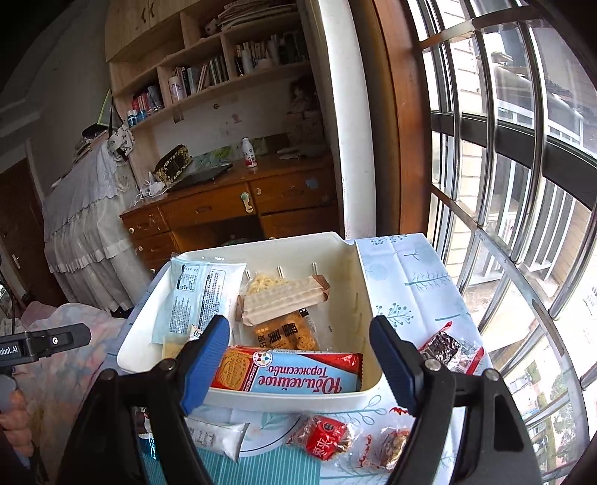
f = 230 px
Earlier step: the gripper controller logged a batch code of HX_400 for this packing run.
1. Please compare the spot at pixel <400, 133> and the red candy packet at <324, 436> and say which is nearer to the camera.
the red candy packet at <324, 436>
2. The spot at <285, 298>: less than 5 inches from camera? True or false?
false
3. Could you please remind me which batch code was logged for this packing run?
The batch code logged for this packing run was HX_400.
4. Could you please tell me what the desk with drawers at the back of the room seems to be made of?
The desk seems to be made of wood.
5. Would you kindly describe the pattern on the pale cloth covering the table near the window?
The pale cloth has a printed pattern of leafy sprigs.
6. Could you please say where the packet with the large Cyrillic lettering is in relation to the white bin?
Inside the white bin
